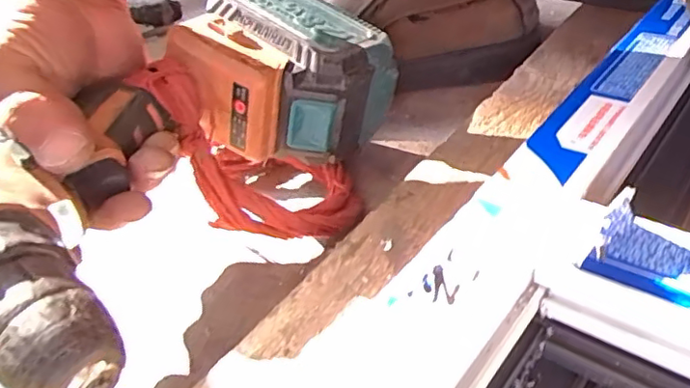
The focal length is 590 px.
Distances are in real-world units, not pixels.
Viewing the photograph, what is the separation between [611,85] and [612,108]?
0.73 inches

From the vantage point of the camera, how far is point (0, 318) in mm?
203

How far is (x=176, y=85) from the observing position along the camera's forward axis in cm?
31.4

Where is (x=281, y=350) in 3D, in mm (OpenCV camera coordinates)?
(-22, 57, 225)

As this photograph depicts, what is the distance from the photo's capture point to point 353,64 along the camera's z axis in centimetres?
32.4

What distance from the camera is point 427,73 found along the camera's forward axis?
17.56 inches

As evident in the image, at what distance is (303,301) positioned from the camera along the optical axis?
242mm

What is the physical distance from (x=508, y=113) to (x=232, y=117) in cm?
15.1

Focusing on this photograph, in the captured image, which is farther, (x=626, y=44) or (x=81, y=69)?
(x=81, y=69)

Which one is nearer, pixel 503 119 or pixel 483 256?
pixel 483 256

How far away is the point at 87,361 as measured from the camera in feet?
0.658

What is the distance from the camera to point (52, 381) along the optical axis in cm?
19.7

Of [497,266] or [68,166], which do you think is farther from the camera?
[68,166]

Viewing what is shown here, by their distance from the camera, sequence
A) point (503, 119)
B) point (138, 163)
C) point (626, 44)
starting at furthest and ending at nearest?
point (503, 119) → point (138, 163) → point (626, 44)

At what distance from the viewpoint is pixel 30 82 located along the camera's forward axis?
0.262 metres

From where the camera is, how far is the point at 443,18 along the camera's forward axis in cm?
41.1

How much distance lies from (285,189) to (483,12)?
189mm

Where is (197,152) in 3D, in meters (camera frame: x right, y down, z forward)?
(-0.071, -0.021, 0.307)

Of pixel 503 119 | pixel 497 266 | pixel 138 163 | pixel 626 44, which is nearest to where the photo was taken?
pixel 497 266

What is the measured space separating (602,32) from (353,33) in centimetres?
17.1

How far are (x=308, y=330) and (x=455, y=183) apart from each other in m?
0.102

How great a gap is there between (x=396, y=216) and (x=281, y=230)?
72mm

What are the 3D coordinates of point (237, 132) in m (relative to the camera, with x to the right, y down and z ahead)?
(-0.056, -0.034, 0.332)
